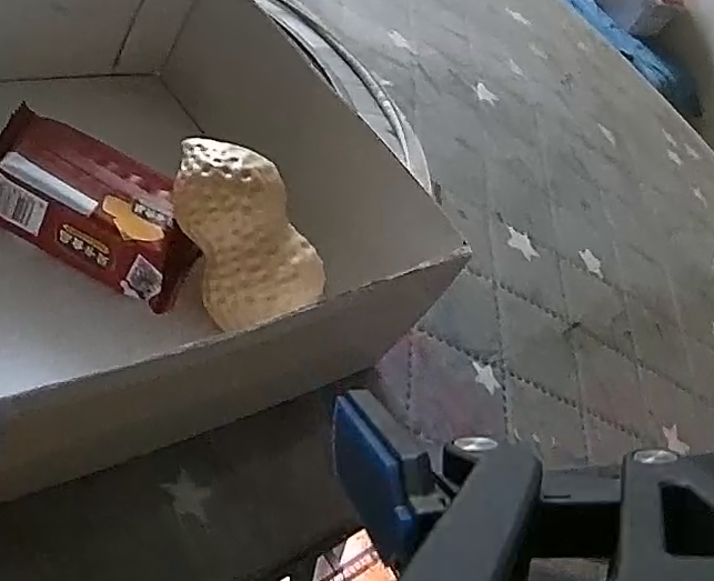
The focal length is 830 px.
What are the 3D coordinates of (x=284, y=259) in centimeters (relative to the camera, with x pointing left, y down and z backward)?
(2.5, -1.1, -28.4)

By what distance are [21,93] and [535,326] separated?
273 mm

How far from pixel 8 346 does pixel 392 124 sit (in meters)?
0.294

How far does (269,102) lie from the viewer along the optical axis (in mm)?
350

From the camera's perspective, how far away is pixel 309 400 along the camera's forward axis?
1.006ft

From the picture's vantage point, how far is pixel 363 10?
570 millimetres

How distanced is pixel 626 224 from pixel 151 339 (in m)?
0.391

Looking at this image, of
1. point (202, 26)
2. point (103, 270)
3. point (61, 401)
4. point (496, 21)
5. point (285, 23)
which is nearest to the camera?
point (61, 401)

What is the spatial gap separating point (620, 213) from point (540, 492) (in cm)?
50.0

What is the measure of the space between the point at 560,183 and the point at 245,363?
0.365 m

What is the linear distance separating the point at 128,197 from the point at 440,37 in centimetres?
38.7

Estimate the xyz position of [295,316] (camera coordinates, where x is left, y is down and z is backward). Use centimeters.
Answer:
(1.7, 0.7, -23.2)

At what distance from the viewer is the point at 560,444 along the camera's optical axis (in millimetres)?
370

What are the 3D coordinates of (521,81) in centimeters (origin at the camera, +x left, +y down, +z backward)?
(-13.4, -16.0, -63.3)

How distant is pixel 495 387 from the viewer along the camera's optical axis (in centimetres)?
37.2

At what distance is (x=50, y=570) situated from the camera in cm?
21.2

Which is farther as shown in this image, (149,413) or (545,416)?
(545,416)

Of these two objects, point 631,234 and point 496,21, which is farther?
point 496,21

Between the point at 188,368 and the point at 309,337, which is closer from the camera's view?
the point at 188,368

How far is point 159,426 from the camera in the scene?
236mm

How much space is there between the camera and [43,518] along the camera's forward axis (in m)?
0.221

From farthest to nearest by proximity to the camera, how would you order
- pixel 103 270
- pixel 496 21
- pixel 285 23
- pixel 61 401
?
pixel 496 21 > pixel 285 23 > pixel 103 270 > pixel 61 401

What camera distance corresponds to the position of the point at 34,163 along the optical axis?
0.269 metres
